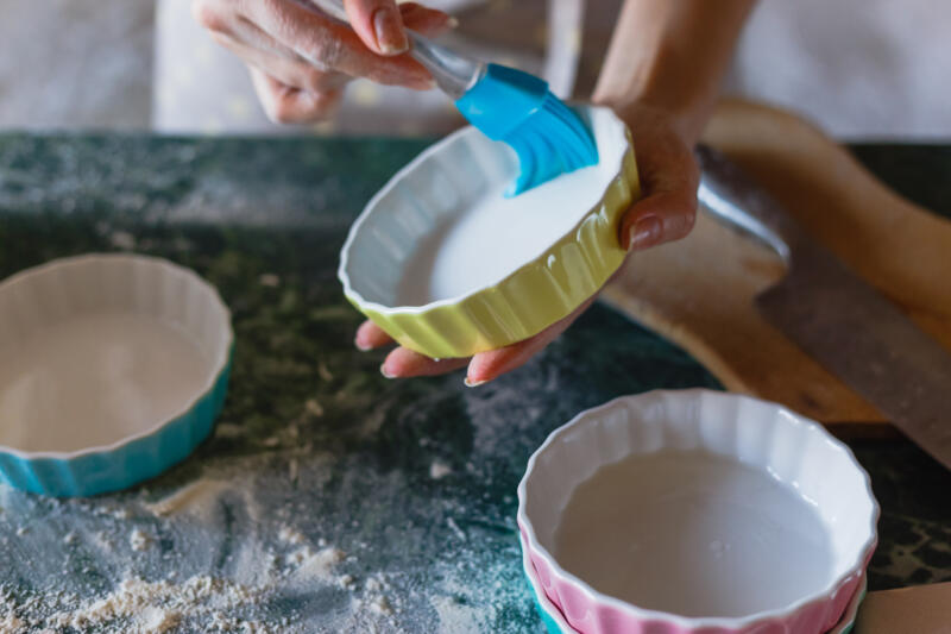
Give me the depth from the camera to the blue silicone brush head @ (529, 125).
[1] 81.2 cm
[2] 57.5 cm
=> 2
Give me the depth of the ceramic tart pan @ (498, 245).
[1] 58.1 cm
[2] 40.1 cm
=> 1
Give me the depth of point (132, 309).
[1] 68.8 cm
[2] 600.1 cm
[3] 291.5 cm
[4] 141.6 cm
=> 1
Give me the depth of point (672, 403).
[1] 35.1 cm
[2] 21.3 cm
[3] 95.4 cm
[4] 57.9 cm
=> 4
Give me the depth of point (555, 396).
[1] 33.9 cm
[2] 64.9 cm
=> 2
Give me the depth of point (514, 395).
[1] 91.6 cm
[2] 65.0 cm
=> 2
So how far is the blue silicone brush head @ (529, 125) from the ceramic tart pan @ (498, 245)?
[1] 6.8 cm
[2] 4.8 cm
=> 2
